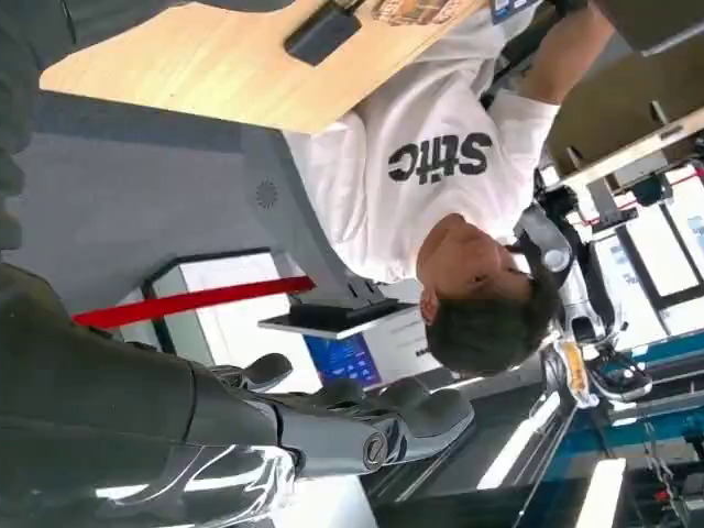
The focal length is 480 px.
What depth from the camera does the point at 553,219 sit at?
1.908 m

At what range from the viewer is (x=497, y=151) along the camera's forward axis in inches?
35.84

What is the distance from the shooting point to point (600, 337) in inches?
68.58

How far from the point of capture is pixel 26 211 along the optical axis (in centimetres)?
208.8

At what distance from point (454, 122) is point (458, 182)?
10.8cm

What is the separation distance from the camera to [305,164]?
82.0 cm

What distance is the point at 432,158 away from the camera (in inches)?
33.94

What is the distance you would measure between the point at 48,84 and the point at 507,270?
2.113 feet

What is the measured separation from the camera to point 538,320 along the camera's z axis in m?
0.726

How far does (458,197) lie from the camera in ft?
2.878

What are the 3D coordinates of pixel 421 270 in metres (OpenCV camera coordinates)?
(0.124, 0.011, 0.850)

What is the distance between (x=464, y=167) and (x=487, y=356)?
353mm

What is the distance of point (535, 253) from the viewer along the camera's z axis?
185.3 centimetres

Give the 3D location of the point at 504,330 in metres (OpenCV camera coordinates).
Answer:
(0.230, 0.101, 0.723)

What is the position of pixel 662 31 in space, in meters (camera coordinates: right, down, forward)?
(0.161, -0.120, 0.247)
